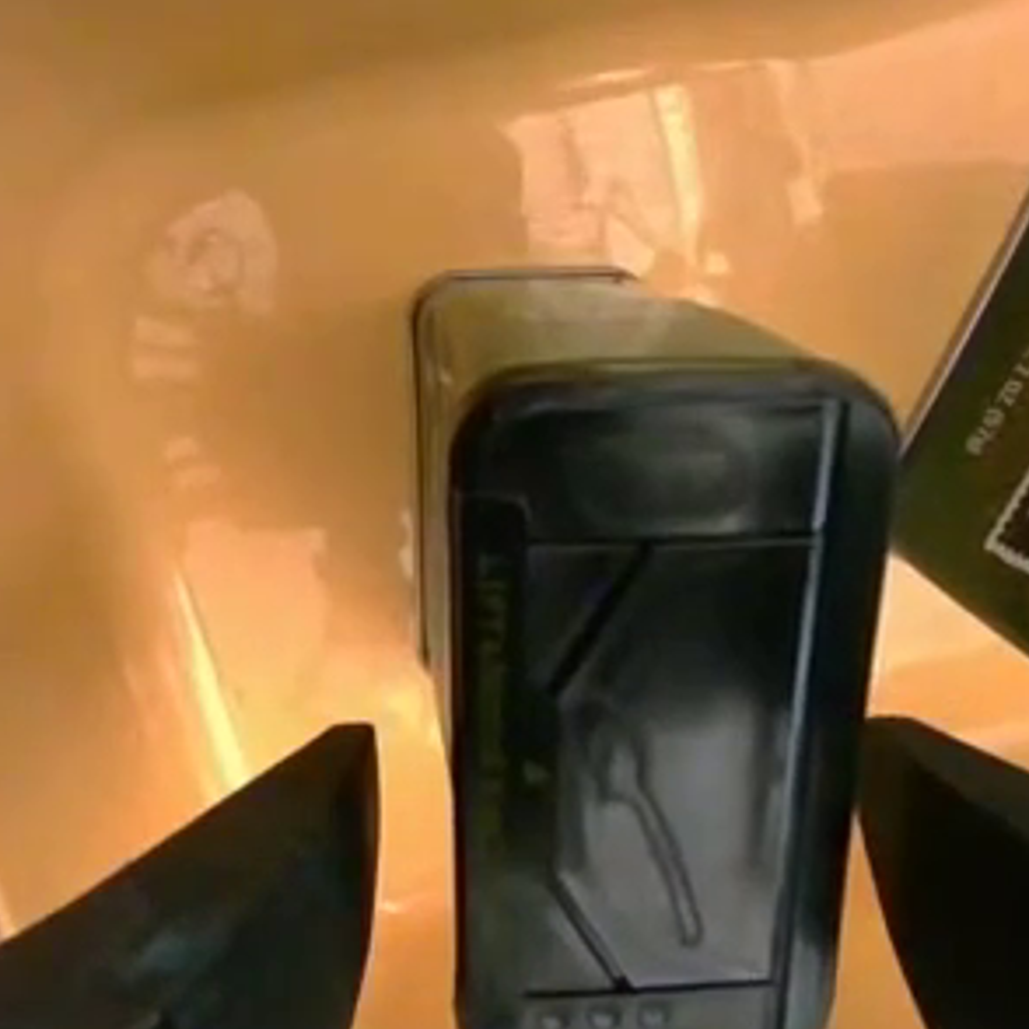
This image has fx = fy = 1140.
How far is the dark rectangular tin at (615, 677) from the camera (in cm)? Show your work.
True size: about 3.1 cm
Edges: (443, 682), (867, 670)
Size in the image = sqrt((867 - 443)^2 + (682 - 670)^2) = 424 px
Depth = focal length * true size / size in the image = 1140 * 3.1 / 424 = 8.3 cm
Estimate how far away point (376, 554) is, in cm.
16.2
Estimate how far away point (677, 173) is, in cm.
15.1
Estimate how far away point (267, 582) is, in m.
0.162
